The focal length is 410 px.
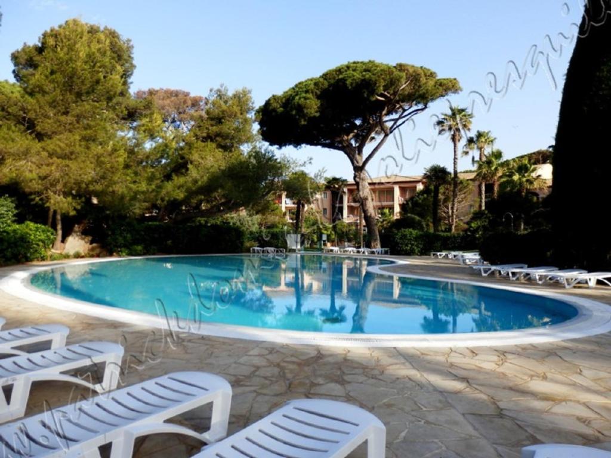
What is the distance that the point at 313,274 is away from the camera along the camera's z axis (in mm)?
15898

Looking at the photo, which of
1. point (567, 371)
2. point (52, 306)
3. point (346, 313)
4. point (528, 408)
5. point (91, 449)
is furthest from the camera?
point (346, 313)

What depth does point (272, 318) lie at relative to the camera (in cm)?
848

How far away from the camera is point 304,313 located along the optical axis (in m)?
9.05

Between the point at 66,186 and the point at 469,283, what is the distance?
15.3 m

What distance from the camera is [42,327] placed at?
4246 millimetres

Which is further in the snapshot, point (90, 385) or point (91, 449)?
point (90, 385)

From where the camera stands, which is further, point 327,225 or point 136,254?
point 327,225

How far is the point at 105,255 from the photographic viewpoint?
20.8 metres

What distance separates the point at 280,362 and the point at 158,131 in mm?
21294

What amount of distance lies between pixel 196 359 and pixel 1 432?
2.33 m

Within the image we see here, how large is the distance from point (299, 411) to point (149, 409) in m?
0.88

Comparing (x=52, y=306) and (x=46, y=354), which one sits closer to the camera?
(x=46, y=354)

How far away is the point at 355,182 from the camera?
24.9 metres

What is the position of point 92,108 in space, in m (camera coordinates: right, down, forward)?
(-8.99, -5.09, 17.36)

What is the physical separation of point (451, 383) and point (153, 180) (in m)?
19.7

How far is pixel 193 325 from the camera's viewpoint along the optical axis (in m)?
5.87

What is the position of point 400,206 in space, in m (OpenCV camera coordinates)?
(9.40, -2.21, 40.69)

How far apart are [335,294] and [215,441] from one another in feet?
29.1

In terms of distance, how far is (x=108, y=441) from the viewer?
6.68 feet

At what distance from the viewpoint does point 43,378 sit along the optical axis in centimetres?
295

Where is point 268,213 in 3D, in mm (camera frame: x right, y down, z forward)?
(-2854, -1164, 31516)

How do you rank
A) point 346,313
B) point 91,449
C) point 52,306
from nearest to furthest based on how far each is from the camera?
point 91,449 → point 52,306 → point 346,313
